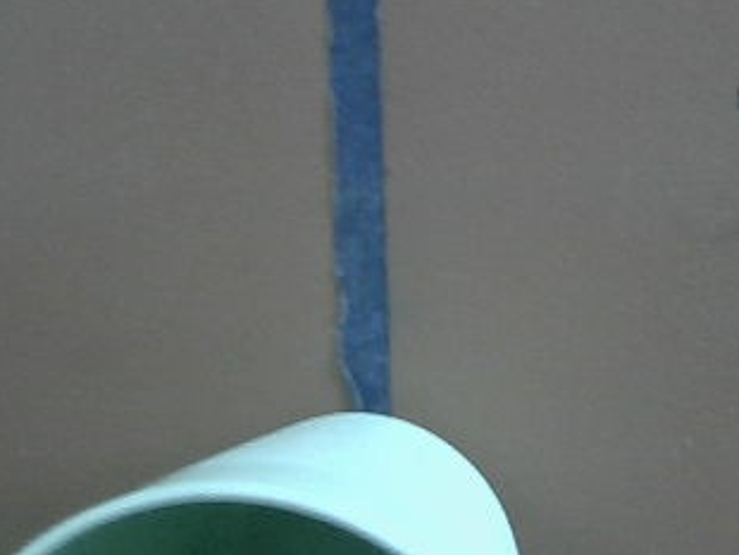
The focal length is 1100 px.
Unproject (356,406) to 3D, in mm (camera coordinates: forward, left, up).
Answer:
(217, 2, -25)

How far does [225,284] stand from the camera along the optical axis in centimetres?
21.8

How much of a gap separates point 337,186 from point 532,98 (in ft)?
0.136

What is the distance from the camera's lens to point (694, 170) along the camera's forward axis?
0.206 metres

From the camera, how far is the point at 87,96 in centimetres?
21.8

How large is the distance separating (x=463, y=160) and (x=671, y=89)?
42 millimetres

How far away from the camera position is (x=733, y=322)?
208 millimetres

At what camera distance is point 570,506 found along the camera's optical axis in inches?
8.44

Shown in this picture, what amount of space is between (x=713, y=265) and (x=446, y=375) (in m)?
0.055

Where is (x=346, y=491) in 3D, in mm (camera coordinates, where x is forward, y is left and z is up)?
(182, 4, -34)

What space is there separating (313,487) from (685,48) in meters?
0.106

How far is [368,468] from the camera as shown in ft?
0.634

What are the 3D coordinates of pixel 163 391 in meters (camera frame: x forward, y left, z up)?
(0.221, 0.040, -0.022)

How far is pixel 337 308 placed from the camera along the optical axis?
216 millimetres

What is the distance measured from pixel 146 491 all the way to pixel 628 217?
0.329ft

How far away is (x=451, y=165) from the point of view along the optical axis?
0.693ft

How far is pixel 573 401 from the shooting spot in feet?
0.698

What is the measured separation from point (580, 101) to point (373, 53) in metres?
0.041
